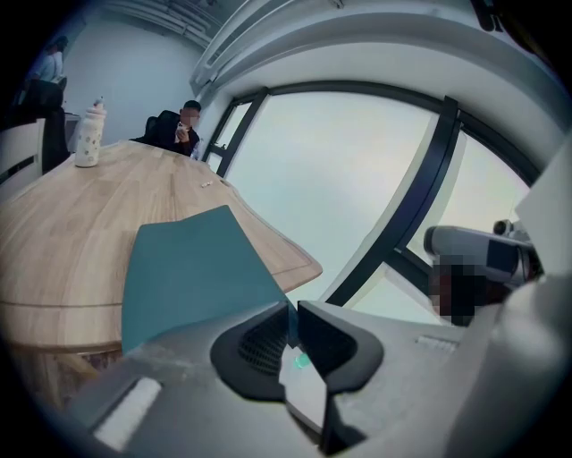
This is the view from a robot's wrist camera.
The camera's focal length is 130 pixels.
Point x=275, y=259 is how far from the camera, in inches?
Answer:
Approx. 11.6 inches
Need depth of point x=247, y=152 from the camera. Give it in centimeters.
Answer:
Approx. 121.7 centimeters
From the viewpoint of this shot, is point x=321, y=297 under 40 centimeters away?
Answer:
No
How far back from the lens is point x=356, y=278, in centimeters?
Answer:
Approx. 52.3 centimeters
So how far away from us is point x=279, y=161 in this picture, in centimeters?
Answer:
Approx. 94.7 centimeters
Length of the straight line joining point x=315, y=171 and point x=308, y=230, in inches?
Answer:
Approx. 14.2 inches
